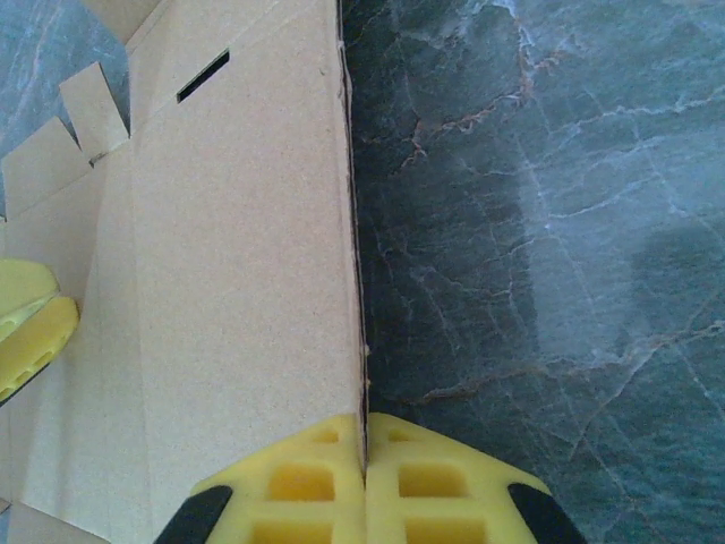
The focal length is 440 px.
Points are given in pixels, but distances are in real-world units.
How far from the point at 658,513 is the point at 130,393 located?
0.203 meters

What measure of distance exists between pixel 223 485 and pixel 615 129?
101 mm

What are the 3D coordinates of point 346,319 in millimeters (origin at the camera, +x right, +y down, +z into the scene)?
(-6, 15, 127)

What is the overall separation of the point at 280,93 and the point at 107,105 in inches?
4.78

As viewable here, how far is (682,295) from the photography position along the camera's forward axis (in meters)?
0.087

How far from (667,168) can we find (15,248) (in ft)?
1.185

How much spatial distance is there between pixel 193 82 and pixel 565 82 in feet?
0.459

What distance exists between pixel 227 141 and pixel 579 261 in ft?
0.409

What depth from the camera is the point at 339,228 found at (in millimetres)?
129

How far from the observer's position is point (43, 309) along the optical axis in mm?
226

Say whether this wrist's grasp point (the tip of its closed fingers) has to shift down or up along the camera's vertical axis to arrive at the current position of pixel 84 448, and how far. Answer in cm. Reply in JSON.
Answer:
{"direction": "down", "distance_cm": 5.9}

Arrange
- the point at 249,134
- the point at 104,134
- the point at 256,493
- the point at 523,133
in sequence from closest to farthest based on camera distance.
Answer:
the point at 256,493
the point at 523,133
the point at 249,134
the point at 104,134

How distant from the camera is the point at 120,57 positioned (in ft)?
0.730

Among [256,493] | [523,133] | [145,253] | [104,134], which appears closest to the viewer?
[256,493]

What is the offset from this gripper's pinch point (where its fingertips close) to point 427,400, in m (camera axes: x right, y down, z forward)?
(0.016, 0.000, 0.025)

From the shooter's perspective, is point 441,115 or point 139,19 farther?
point 139,19

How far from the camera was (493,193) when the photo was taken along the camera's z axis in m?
0.109

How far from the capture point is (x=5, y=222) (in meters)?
0.307

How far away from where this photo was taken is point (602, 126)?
0.096 meters

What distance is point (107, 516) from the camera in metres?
0.214

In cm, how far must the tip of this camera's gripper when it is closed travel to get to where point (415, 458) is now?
2.4

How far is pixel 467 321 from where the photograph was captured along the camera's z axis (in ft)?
0.370

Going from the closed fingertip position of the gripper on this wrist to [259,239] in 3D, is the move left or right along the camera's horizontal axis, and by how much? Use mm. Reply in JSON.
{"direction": "left", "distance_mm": 36}

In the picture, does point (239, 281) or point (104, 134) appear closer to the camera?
point (239, 281)

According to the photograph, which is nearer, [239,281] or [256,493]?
[256,493]

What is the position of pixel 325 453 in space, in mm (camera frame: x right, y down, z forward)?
(-7, 31, 73)

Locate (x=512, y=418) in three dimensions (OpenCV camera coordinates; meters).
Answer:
(0.035, 0.036, 0.105)
